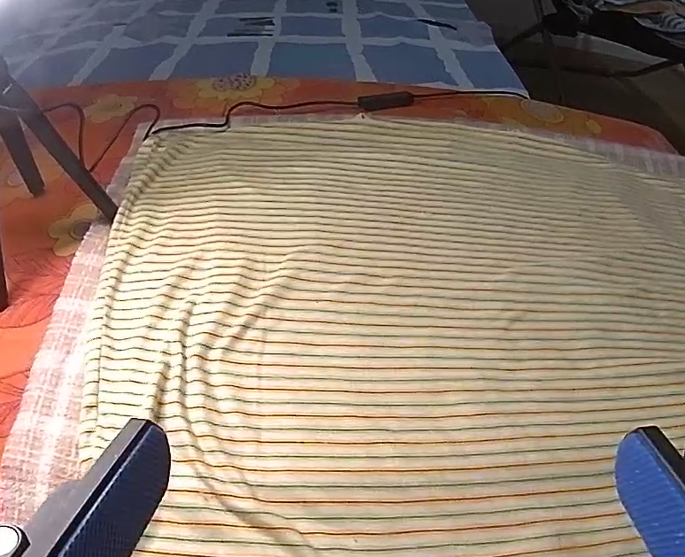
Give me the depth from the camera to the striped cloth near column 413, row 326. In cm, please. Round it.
37
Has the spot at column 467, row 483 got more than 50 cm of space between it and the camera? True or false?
false
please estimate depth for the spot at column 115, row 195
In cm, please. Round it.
46
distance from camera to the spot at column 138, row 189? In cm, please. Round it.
46
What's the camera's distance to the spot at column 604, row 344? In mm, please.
368
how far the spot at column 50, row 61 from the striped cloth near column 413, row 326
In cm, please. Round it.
81
